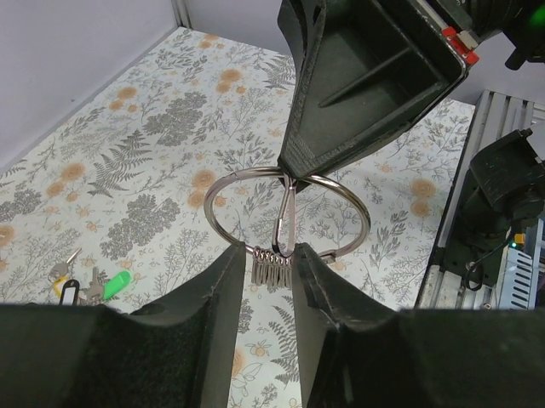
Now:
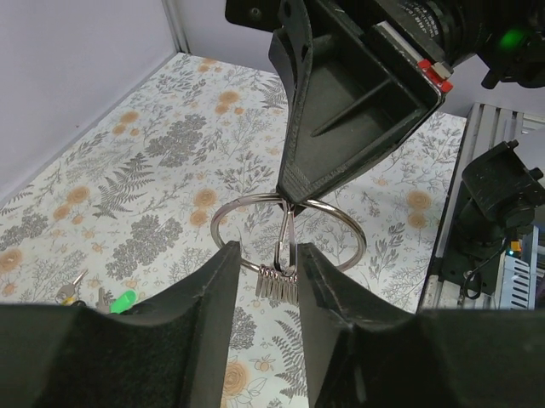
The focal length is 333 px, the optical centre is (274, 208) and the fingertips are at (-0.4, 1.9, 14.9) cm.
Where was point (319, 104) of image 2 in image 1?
[330, 72]
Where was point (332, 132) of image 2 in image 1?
[342, 104]
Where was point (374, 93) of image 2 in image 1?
[390, 62]
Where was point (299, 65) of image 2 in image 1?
[310, 30]
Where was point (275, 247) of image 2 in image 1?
[274, 227]
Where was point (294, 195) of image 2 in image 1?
[296, 169]
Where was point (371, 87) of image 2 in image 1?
[388, 56]
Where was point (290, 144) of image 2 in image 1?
[296, 113]
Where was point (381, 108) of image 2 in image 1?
[397, 81]
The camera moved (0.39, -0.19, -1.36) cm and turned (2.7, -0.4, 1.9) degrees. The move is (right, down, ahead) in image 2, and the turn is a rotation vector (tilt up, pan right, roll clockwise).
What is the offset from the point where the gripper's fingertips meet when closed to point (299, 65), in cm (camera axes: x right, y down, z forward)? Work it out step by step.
In image 1: (310, 30)
Lens distortion: small
Without the rotation = (310, 30) rotated by (-2.7, 0.4, -1.9) degrees = (306, 48)
Shift in y = 48 - 65 = -17 px
Pixels from centre = 48 - 208 = -160 px
Depth = (focal length * move down - pixels from centre * move ahead) / shift = (333 * (-0.19) - (-160) * (-1.36)) / (-17) = (-63.27 - 217.6) / (-17) = -280.87 / (-17) = 16.5 cm
Right of the camera = (x - centre x) * depth / focal length = (299 - 274) * 16.5 / 333 = 1.2 cm
Down from the camera = (y - centre y) * depth / focal length = (65 - 208) * 16.5 / 333 = -7.1 cm
From the fingertips = (right, down, depth) - fingertips = (1.2, -7.1, 16.5) - (-0.4, 1.9, 14.9) = (1.6, -9.0, 1.6) cm
Between the fingers? no
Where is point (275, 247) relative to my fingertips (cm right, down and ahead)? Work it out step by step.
In image 1: (274, 227)
Lens distortion: small
Without the rotation = (274, 227) rotated by (-2.7, 0.4, -1.9) degrees = (277, 243)
Shift in y = 243 - 247 = -4 px, too small to triangulate
Estimated depth ~ 15.5 cm
Right of the camera = (x - centre x) * depth / focal length = (275 - 274) * 15.5 / 333 = 0.0 cm
Down from the camera = (y - centre y) * depth / focal length = (247 - 208) * 15.5 / 333 = 1.8 cm
From the fingertips = (right, down, depth) - fingertips = (0.0, 1.8, 15.5) - (-0.4, 1.9, 14.9) = (0.4, -0.1, 0.6) cm
Between the fingers? yes
